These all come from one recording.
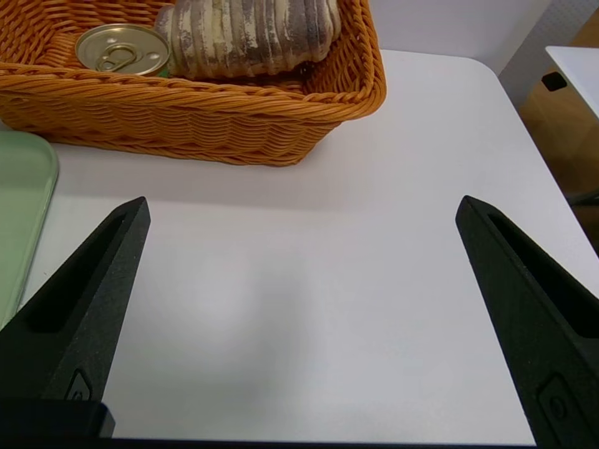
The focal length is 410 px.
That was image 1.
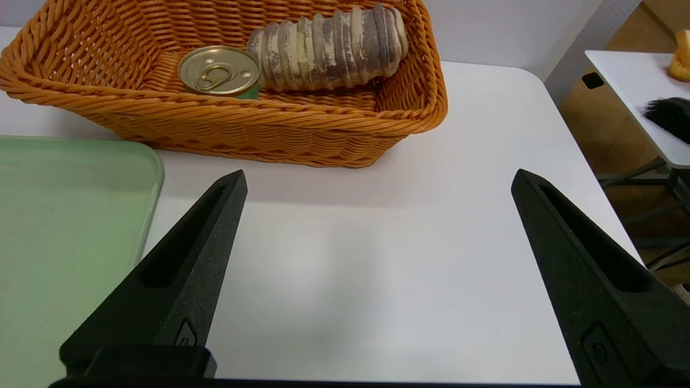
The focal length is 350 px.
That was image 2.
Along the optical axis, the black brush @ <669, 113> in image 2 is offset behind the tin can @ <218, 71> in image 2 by 50.2 centimetres.
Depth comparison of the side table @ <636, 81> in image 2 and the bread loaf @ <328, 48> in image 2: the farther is the side table.
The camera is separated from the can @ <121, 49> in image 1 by 29.6 centimetres.
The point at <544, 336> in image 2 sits 25.7 centimetres from the camera.
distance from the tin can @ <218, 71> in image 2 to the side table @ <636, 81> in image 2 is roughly 109.3 centimetres
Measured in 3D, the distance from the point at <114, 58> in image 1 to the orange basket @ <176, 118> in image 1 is 8.5 centimetres.
